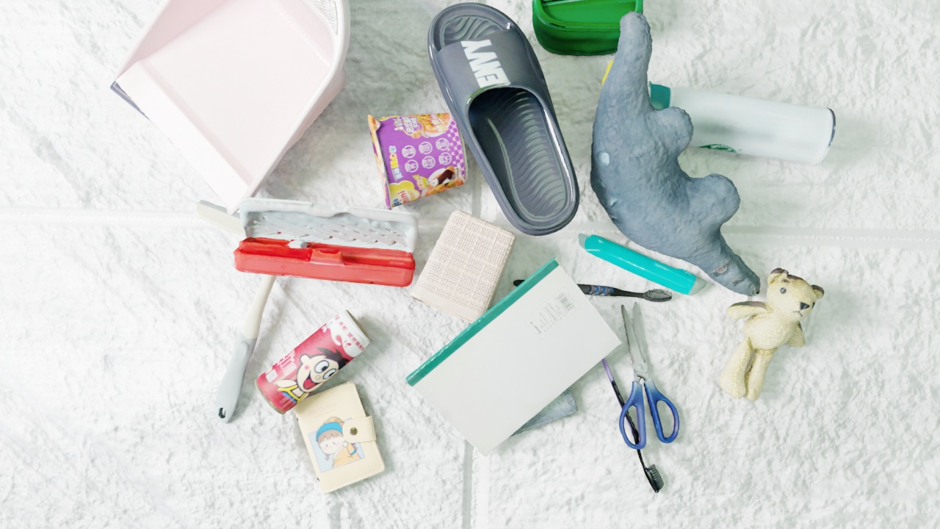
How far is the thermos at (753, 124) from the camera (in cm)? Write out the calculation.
Edge pixels: (651, 101), (835, 130)
Real size across the view ~ 21.6 cm
Size in pixels = sqrt((835 - 651)**2 + (130 - 101)**2) = 186 px
Focal length ~ 670 px
Distance from the camera = focal length * real size / size in pixels = 670 * 21.6 / 186 = 77.8 cm
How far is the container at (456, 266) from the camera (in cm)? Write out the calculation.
Edge pixels: (486, 221), (444, 312)
Real size across the view ~ 11.5 cm
Size in pixels = sqrt((486 - 444)**2 + (312 - 221)**2) = 100 px
Distance from the camera = focal length * real size / size in pixels = 670 * 11.5 / 100 = 77.0 cm
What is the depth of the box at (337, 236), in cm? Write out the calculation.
Edge pixels: (234, 250), (415, 266)
Real size across the view ~ 20.7 cm
Size in pixels = sqrt((415 - 234)**2 + (266 - 250)**2) = 182 px
Distance from the camera = focal length * real size / size in pixels = 670 * 20.7 / 182 = 76.2 cm
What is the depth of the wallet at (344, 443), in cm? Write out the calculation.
Edge pixels: (324, 391), (356, 482)
Real size across the view ~ 11.5 cm
Size in pixels = sqrt((356 - 324)**2 + (482 - 391)**2) = 96 px
Distance from the camera = focal length * real size / size in pixels = 670 * 11.5 / 96 = 80.3 cm
